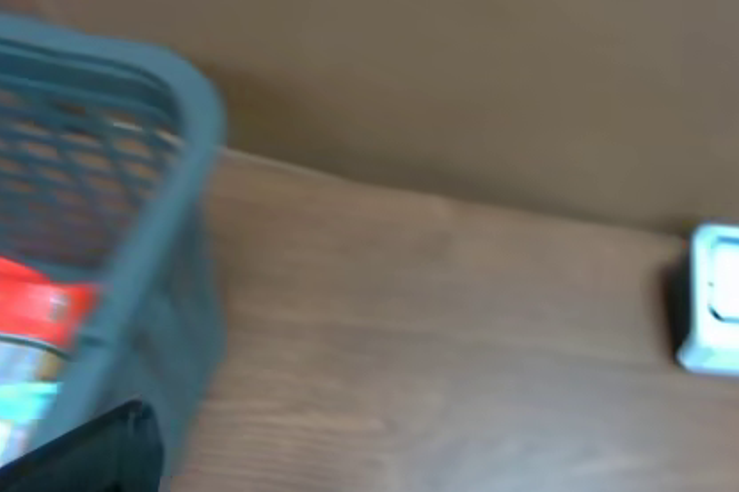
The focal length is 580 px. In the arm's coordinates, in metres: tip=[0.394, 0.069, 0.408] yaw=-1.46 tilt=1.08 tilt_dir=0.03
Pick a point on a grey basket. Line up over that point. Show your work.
Grey basket: pixel (54, 123)
Spot straight below the gripper: below the picture
Error right in the picture ≈ -0.225 m
Error up in the picture ≈ 0.232 m
Picture right, in the arm's axes = (cos(yaw), sin(yaw)) = (cos(-1.46), sin(-1.46)) = (0.111, -0.994)
Picture up, in the arm's axes = (-sin(yaw), cos(yaw)) = (0.994, 0.111)
Move = error right * picture right + error up * picture up = -0.225 * (0.111, -0.994) + 0.232 * (0.994, 0.111) = (0.206, 0.249) m
Target = tip + move = (0.394, 0.069) + (0.206, 0.249) = (0.600, 0.318) m
Distance to move = sqrt(0.206^2 + 0.249^2) = 0.323 m
Lined up before moving (within 0.02 m)? 0.323 >= 0.02, so no
